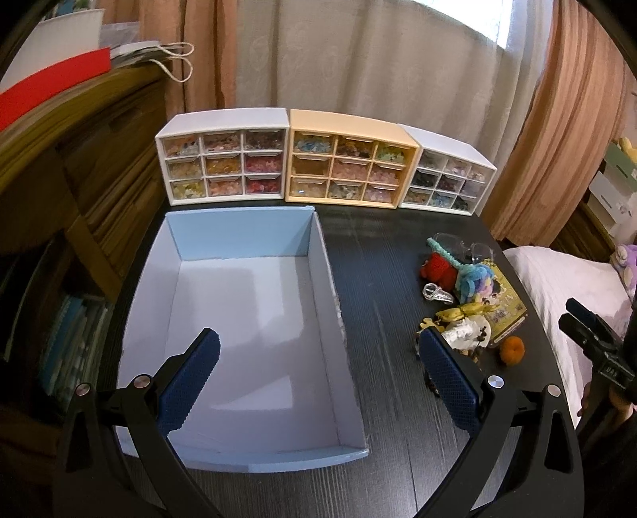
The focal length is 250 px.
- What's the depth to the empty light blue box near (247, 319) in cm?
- 22.3 cm, roughly.
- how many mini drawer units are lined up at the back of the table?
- three
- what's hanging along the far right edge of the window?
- an orange-brown curtain
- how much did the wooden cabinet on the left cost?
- can't tell from the photo
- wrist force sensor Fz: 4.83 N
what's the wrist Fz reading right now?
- 4.83 N
